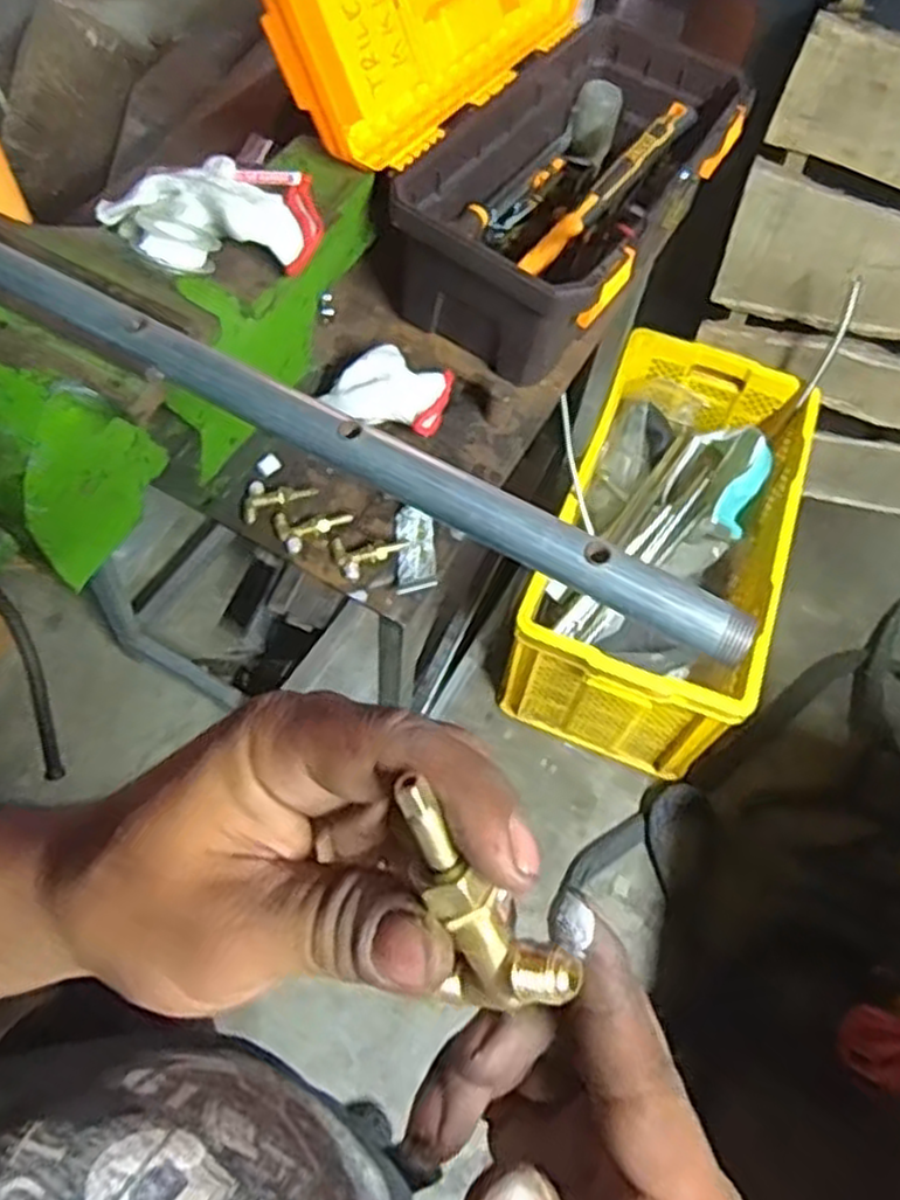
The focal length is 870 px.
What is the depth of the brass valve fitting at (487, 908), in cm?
19.1
